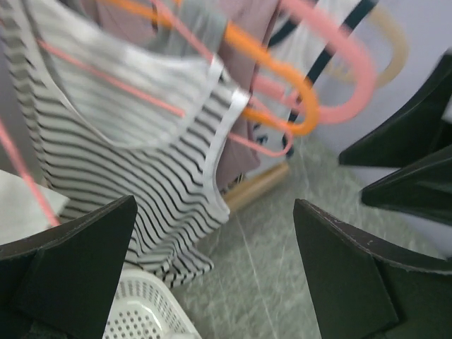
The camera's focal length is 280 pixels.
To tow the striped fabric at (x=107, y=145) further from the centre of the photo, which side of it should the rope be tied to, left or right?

Left

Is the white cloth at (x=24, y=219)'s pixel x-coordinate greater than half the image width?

No

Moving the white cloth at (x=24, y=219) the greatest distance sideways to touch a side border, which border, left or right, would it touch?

Right

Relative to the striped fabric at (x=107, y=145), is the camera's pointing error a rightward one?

Yes

